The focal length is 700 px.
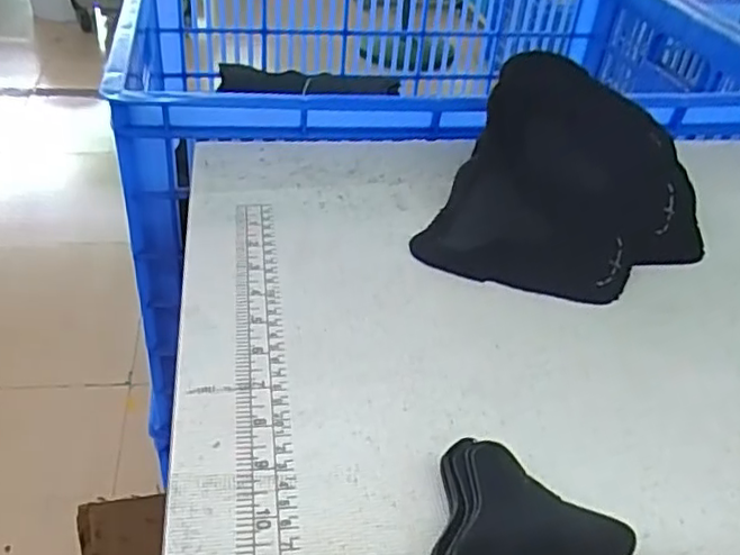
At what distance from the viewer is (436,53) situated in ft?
3.84

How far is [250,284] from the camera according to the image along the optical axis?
16.67 inches

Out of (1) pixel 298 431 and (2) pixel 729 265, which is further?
(2) pixel 729 265

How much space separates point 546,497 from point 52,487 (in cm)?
122.9

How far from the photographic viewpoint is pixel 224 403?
0.35 metres

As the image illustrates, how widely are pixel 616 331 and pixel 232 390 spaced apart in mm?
228

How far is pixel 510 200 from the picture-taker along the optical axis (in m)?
0.48

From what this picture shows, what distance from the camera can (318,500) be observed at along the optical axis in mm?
306

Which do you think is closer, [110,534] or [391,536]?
[391,536]

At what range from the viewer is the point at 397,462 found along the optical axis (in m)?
0.33

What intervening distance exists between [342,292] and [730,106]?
477mm

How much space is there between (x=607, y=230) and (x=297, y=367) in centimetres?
22.9

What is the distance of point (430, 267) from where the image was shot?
45.9cm

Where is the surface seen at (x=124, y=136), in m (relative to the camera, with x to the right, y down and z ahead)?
(-0.203, -0.116, 0.568)

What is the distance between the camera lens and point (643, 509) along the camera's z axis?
0.32m

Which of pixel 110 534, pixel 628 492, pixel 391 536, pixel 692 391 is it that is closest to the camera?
pixel 391 536

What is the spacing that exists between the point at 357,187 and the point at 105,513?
52.6 cm

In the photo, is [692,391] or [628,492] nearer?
[628,492]

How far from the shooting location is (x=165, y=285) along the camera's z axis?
667 mm

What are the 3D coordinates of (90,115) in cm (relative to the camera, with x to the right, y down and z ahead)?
(-95.7, -55.6, 235.4)

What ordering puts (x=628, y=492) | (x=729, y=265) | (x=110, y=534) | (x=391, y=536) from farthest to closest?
(x=110, y=534) → (x=729, y=265) → (x=628, y=492) → (x=391, y=536)

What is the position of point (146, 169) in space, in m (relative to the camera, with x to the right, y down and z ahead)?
(-0.192, -0.093, 0.592)

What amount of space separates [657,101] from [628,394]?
39.2 cm
